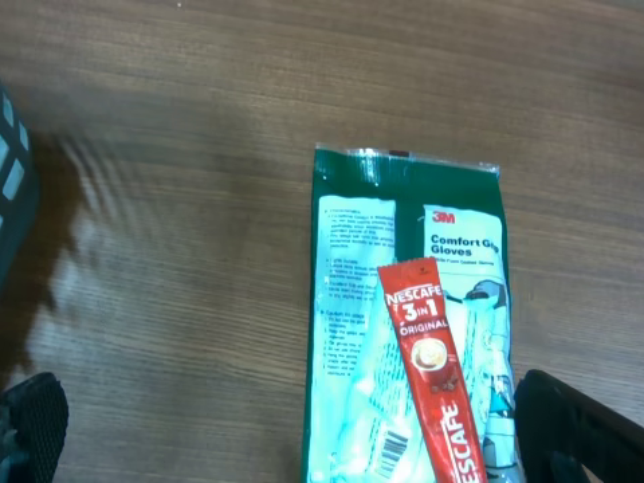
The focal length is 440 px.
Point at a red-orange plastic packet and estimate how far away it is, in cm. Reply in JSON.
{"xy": [409, 279], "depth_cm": 23.8}
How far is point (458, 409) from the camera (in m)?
0.216
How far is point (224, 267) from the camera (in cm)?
28.3
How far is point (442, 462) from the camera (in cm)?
21.1
